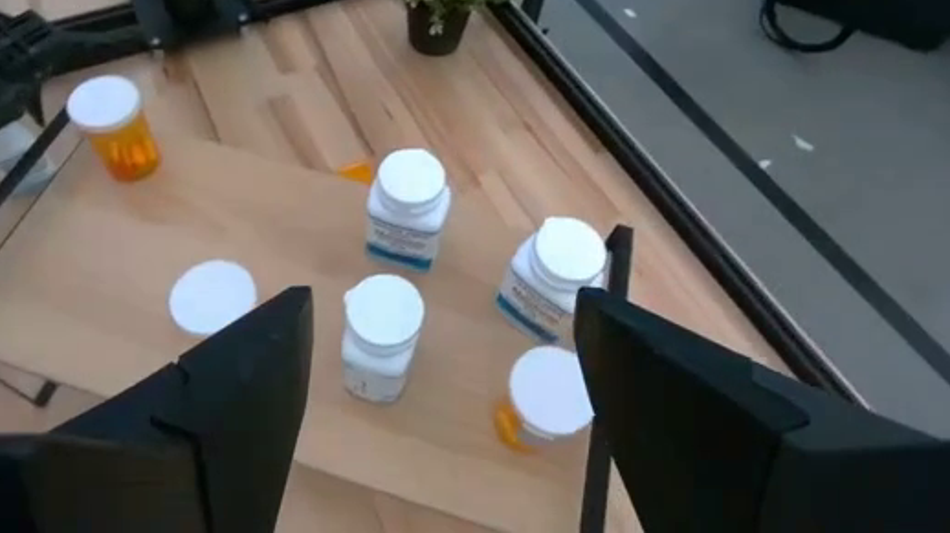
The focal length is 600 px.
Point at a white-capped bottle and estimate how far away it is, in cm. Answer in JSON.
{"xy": [560, 257], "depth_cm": 32.3}
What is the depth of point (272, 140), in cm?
65.2
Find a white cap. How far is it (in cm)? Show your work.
Location: (213, 292)
Edge pixels: (175, 318), (246, 273)
Size in pixels = √((246 − 175)² + (318 − 273)²) = 84 px
Real size ≈ 4.3 cm
Distance from the camera = focal length × real size / size in pixels = 600 × 4.3 / 84 = 30.7 cm
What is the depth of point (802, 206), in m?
1.69
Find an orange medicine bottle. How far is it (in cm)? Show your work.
Location: (103, 105)
Edge pixels: (87, 81), (153, 169)
Size in pixels = √((153 − 87)² + (169 − 81)²) = 110 px
Real size ≈ 7.4 cm
Distance from the camera = focal length × real size / size in pixels = 600 × 7.4 / 110 = 40.4 cm
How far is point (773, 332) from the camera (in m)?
0.55
